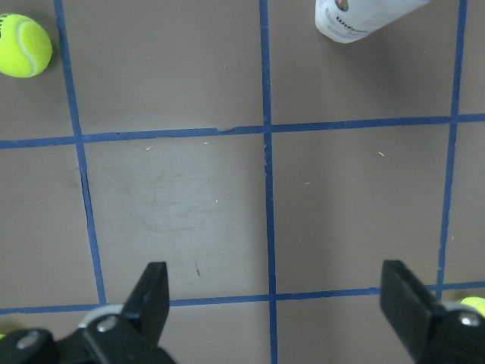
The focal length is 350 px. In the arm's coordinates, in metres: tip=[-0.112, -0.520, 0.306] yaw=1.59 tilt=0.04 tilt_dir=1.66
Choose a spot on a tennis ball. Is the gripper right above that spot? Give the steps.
Tennis ball: pixel (26, 47)
Going straight down, the gripper lands at: (253, 162)
Gap right in the picture ≈ -0.238 m
Gap up in the picture ≈ 0.137 m
Picture right, in the arm's axes = (cos(yaw), sin(yaw)) = (cos(1.59), sin(1.59)) = (-0.019, 1.000)
Picture up, in the arm's axes = (-sin(yaw), cos(yaw)) = (-1.000, -0.019)
Move = gap right × picture right + gap up × picture up = -0.238 × (-0.019, 1.000) + 0.137 × (-1.000, -0.019) = (-0.132, -0.241) m
Goal = tip + move = (-0.112, -0.520) + (-0.132, -0.241) = (-0.244, -0.761) m
Distance to move = √((-0.132)² + (-0.241)²) = 0.275 m
Lined up (within 0.02 m)? 0.275 ≥ 0.02, so no
